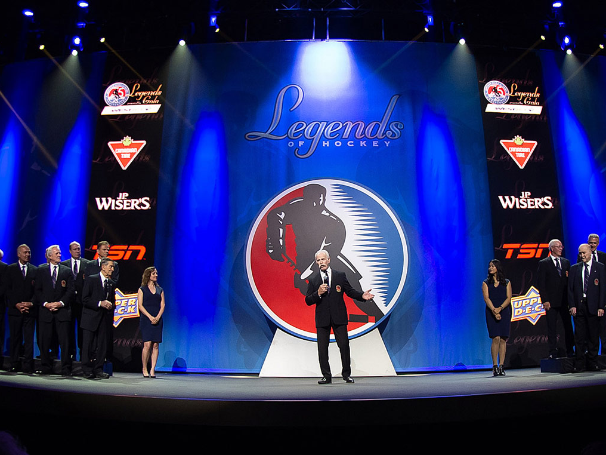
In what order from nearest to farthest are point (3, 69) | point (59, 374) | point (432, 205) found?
point (59, 374) → point (432, 205) → point (3, 69)

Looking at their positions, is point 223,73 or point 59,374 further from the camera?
point 223,73

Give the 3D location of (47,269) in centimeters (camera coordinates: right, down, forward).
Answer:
(-322, 53, 620)

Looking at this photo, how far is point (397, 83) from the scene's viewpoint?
25.1 ft

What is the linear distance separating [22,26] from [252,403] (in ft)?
25.9

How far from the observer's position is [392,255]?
23.5 ft

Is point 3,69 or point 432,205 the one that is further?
point 3,69

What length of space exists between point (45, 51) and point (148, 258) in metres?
4.25

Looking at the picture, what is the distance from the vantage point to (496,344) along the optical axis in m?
5.75

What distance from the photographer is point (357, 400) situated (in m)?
3.46

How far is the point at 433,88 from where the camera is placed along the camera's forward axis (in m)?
7.63

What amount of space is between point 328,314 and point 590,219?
4.91 metres

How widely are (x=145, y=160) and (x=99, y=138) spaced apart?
0.94m

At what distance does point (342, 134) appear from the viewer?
749 centimetres

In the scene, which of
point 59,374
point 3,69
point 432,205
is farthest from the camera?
point 3,69

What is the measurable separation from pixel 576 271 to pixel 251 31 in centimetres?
611

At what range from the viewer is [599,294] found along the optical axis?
19.1 feet

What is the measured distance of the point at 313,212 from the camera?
726 centimetres

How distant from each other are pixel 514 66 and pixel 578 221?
2752 millimetres

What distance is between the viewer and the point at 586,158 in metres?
7.70

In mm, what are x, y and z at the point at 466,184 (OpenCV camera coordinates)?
(2547, -663, 7379)

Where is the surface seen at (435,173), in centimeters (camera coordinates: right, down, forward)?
(205, -84, 739)
